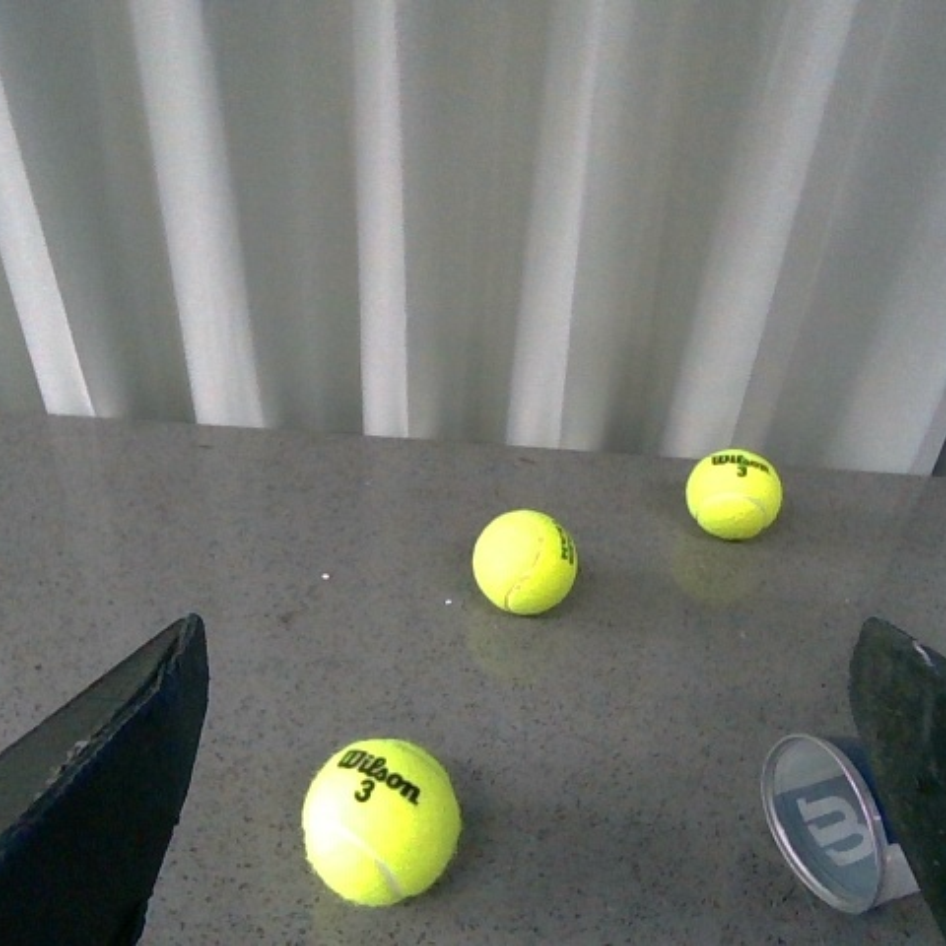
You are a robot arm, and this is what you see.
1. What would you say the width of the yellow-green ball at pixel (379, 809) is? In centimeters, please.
Approx. 6.6 centimeters
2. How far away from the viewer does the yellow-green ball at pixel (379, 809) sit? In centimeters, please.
Approx. 31.7 centimeters
